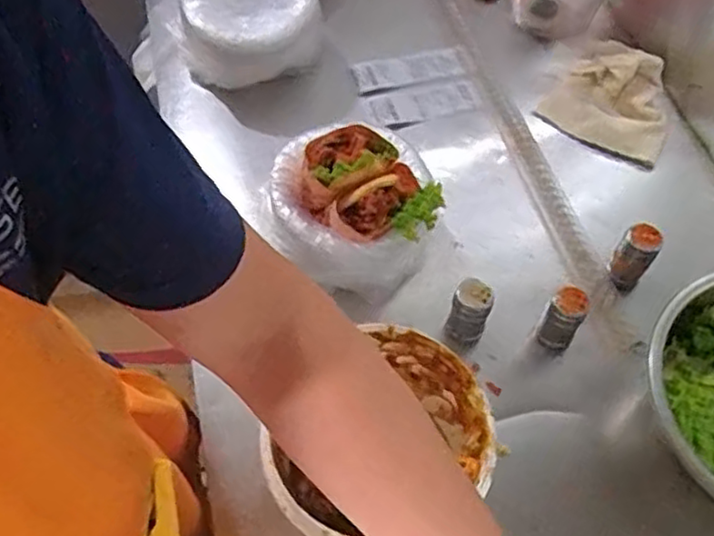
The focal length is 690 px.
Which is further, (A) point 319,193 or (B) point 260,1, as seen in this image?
(B) point 260,1

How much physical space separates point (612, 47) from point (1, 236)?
921 mm

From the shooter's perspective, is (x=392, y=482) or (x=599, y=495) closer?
(x=392, y=482)

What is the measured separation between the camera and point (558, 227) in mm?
857

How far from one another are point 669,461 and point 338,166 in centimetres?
45.2

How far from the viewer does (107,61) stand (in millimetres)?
306

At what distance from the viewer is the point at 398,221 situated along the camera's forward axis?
2.371 ft

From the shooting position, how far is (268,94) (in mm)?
992

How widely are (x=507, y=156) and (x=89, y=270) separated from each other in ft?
2.258

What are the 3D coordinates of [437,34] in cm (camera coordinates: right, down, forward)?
(12.2, -35.2, 105.0)

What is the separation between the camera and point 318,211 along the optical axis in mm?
772

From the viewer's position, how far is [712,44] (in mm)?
999

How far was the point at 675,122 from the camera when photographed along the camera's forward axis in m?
0.929

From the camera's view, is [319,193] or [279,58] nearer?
[319,193]

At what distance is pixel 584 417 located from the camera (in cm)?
74.0

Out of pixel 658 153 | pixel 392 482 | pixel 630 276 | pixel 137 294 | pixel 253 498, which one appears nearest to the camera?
pixel 137 294

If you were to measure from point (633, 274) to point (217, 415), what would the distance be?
0.487 meters

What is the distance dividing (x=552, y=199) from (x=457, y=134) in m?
0.164

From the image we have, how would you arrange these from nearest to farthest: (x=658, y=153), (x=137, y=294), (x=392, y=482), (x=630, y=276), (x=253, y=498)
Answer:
1. (x=137, y=294)
2. (x=392, y=482)
3. (x=253, y=498)
4. (x=630, y=276)
5. (x=658, y=153)

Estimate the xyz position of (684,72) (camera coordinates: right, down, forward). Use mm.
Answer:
(486, -290, 1032)

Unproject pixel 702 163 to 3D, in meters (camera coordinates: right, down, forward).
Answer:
(0.440, -0.132, 0.886)

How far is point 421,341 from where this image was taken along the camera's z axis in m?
0.615

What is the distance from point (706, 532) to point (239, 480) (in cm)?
46.2
